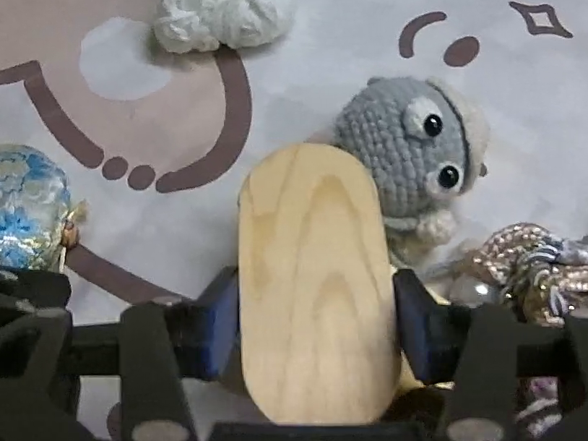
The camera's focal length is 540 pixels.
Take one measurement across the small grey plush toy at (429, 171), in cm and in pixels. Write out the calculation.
Actual size ~ 5.8 cm
Edge pixels: (384, 78), (456, 225)
Size in the image = sqrt((456 - 384)**2 + (225 - 78)**2) = 164 px
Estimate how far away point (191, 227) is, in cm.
20.8
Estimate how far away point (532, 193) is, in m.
0.21
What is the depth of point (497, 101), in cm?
23.7
